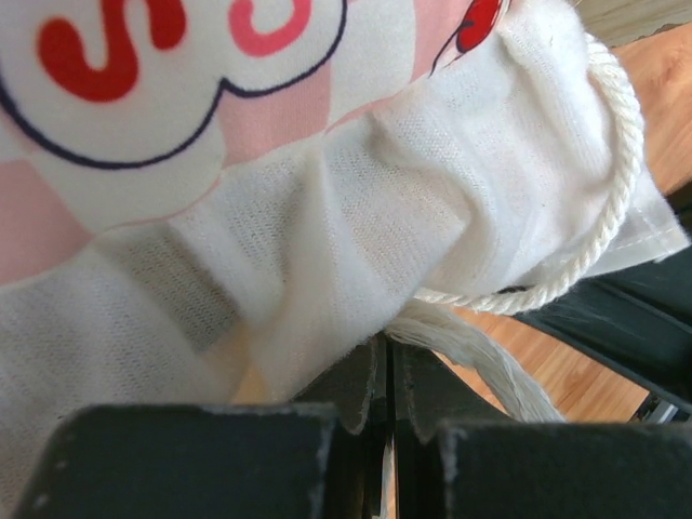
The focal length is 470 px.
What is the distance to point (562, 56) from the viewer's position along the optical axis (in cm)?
8.7

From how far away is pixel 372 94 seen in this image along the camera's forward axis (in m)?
0.070

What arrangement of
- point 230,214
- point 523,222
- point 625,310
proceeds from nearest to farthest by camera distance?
1. point 230,214
2. point 523,222
3. point 625,310

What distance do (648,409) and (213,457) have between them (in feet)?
1.358

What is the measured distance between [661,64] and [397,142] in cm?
34.0

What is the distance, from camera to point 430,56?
2.90 inches

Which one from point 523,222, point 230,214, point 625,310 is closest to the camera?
point 230,214

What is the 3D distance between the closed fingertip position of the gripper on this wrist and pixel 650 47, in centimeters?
30.1

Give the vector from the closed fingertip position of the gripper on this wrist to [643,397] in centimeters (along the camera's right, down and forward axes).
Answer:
(21.7, 8.9, 19.0)

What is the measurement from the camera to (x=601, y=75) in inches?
3.57

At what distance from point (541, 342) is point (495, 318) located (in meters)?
0.044

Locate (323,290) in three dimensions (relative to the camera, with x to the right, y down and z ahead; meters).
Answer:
(-0.003, 0.005, 0.077)

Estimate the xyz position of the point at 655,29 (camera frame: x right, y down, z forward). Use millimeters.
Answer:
(74, -55, 104)

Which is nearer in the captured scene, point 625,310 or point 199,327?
point 199,327

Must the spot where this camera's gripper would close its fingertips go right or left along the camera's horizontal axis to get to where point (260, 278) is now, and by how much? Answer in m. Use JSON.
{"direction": "left", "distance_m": 0.028}

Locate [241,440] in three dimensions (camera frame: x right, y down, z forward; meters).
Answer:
(-0.007, 0.013, 0.033)

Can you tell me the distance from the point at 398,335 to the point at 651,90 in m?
0.321

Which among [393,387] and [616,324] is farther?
[616,324]

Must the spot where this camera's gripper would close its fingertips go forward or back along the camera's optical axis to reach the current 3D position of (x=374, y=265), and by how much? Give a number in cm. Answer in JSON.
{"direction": "back", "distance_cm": 6.8}

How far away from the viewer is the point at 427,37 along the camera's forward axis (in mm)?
70

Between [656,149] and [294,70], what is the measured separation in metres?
0.357

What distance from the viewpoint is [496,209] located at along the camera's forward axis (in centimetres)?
8.5

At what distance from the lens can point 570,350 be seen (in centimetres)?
29.8

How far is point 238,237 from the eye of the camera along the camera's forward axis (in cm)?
7.2

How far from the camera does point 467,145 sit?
0.271 feet

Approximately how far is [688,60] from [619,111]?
330mm
